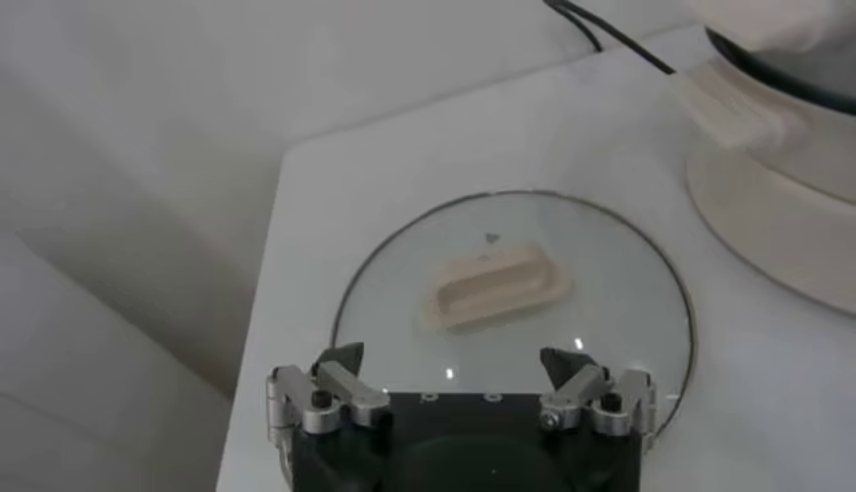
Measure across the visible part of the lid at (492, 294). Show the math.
Real size ~ 27.4 cm
Edges: (356, 275), (692, 322)
Size in the image = sqrt((692 - 356)**2 + (322 - 275)**2) = 339 px
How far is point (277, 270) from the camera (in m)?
0.455
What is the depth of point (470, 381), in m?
0.316
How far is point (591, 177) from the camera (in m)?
0.421
